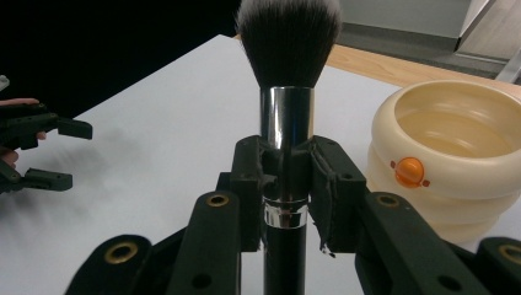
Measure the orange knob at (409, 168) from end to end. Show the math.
Real size ≈ 1.9 cm
Edges: (409, 157), (409, 186)
Size in the image = 186 − 157 = 29 px
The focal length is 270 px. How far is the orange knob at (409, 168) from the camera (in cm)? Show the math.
Distance from the camera = focal length × real size / size in the image = 270 × 1.9 / 29 = 17.7 cm
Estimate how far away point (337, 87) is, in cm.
38.7
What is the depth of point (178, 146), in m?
0.365
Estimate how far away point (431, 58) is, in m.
1.462
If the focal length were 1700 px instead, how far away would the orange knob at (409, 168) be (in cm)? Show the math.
Distance from the camera = focal length × real size / size in the image = 1700 × 1.9 / 29 = 111.4 cm
